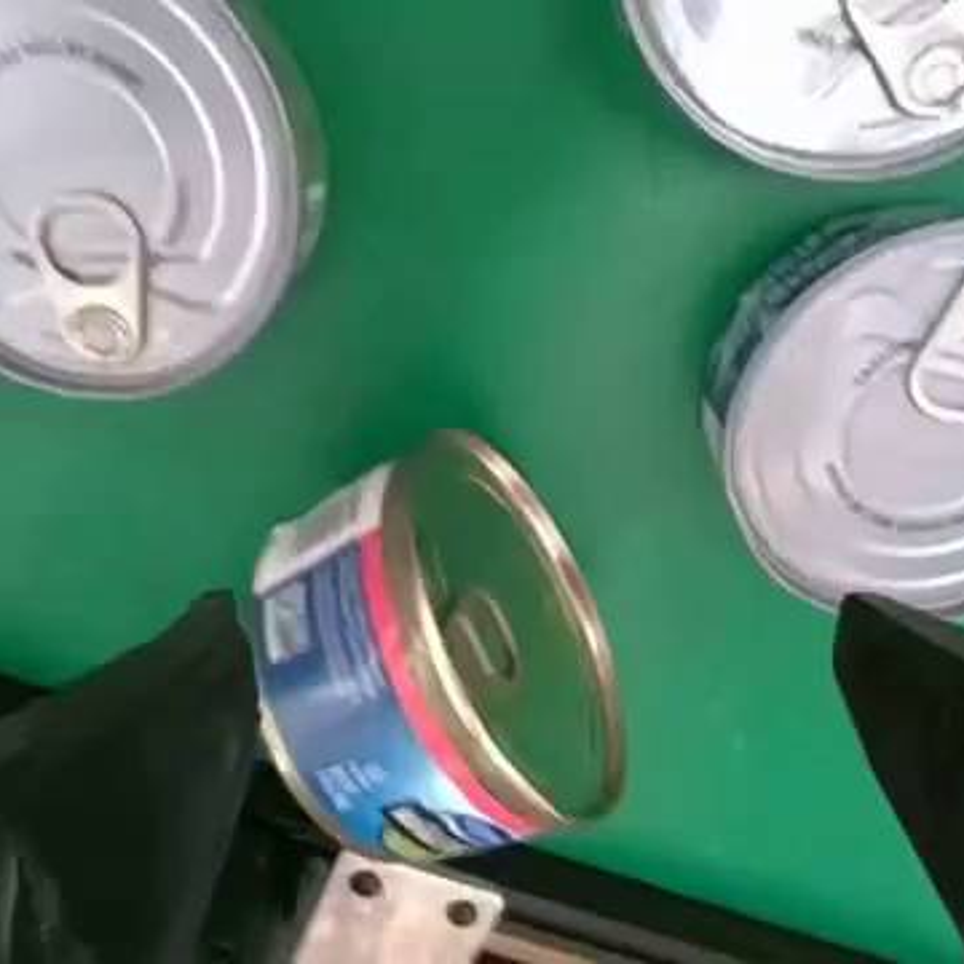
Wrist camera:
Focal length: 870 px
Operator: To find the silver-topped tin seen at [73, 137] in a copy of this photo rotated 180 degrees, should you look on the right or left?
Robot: right
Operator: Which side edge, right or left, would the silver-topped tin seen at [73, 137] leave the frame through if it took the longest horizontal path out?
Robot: right
